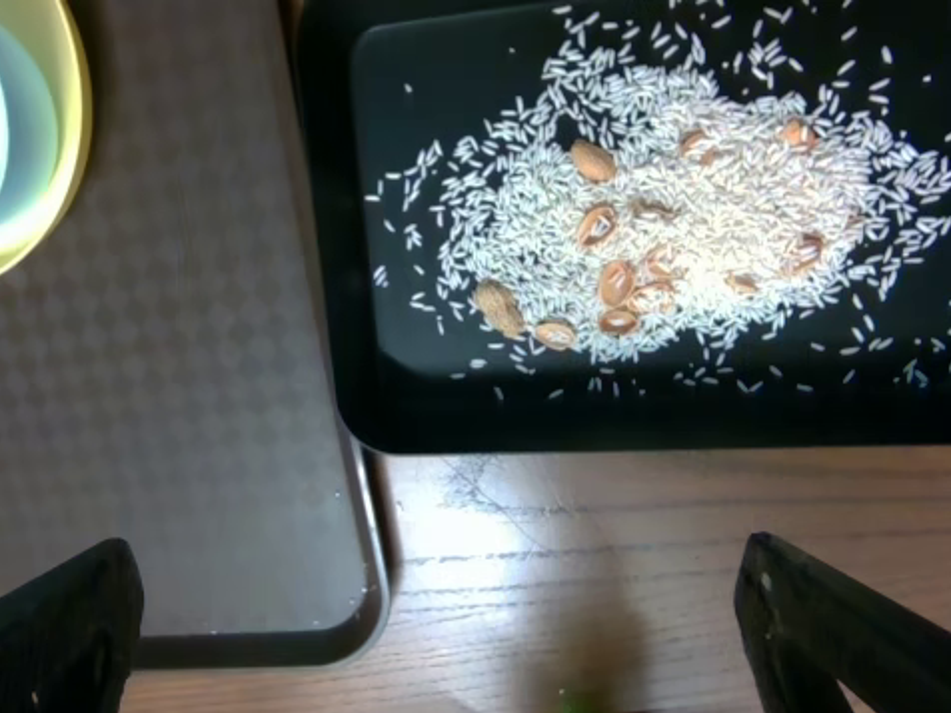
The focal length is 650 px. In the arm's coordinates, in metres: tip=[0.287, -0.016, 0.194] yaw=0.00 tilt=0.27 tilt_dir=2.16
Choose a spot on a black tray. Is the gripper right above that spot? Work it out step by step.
Black tray: at (376, 42)
Spot straight below the gripper: (498, 342)
Offset right in the picture ~ -0.054 m
Offset up in the picture ~ 0.128 m
Picture right, in the arm's axes = (cos(yaw), sin(yaw)) = (cos(0.00), sin(0.00)) = (1.000, 0.000)
Picture up, in the arm's axes = (-sin(yaw), cos(yaw)) = (0.000, 1.000)
Move = offset right * picture right + offset up * picture up = -0.054 * (1.000, 0.000) + 0.128 * (0.000, 1.000) = (-0.054, 0.128) m
Goal = tip + move = (0.287, -0.016) + (-0.054, 0.128) = (0.233, 0.112) m
Distance to move = sqrt((-0.054)**2 + 0.128**2) = 0.139 m
Lined up (within 0.02 m)? 0.139 >= 0.02, so no
